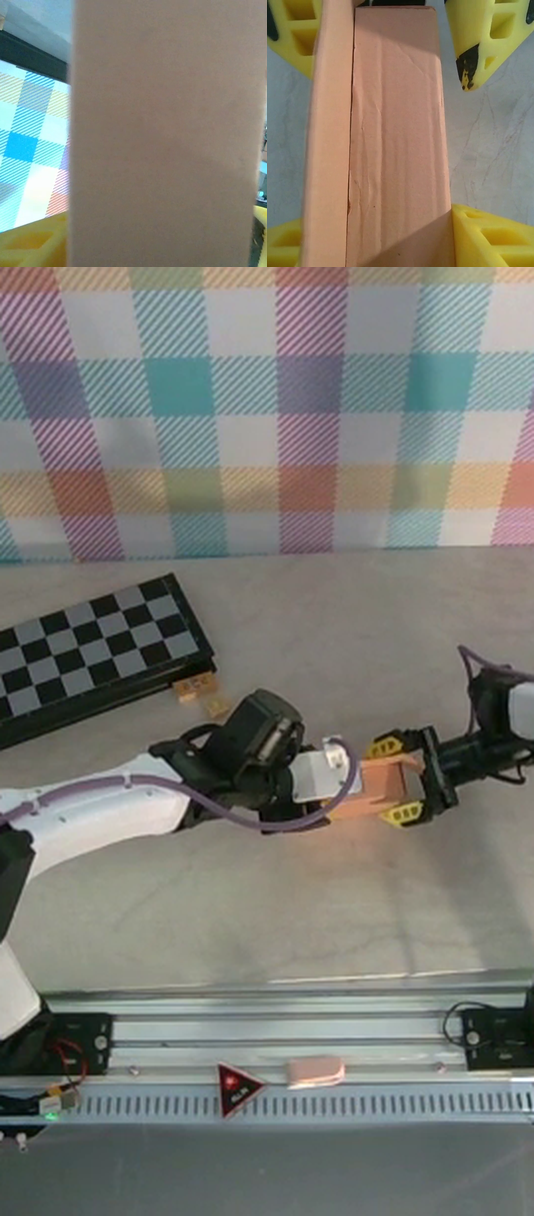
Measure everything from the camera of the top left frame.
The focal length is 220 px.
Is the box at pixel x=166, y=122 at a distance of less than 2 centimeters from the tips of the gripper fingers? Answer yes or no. No
